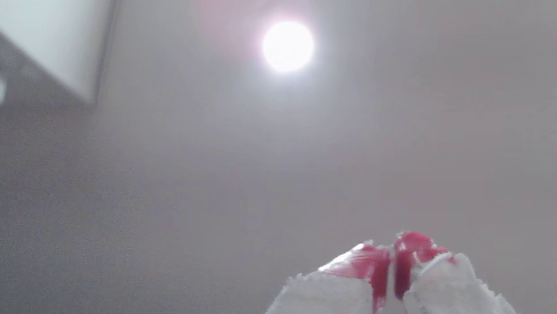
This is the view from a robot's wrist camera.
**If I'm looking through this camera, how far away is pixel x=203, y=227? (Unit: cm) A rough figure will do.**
~97 cm

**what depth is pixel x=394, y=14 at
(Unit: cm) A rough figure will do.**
~99 cm

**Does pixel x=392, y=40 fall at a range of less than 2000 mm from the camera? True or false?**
True

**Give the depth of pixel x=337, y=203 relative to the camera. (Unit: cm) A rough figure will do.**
~95 cm

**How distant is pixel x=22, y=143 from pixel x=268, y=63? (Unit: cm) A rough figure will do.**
~55 cm

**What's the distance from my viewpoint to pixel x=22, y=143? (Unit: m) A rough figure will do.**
~1.03 m

